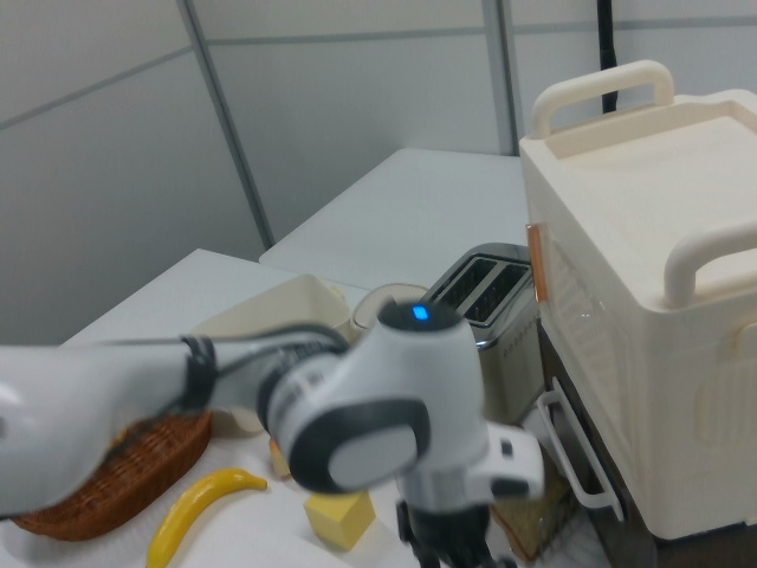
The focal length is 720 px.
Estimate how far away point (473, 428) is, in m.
0.591
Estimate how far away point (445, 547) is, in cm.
63.7
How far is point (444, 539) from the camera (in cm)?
63.3
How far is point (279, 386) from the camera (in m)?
0.574
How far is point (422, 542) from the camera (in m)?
0.650
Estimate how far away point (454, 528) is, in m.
0.626
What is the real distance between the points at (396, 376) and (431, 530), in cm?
17.7
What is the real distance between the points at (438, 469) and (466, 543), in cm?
9.5
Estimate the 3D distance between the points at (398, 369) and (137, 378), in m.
0.197
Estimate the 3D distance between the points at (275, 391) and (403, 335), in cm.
11.8
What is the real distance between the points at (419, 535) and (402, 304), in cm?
22.4
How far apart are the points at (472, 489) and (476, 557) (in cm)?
8.9
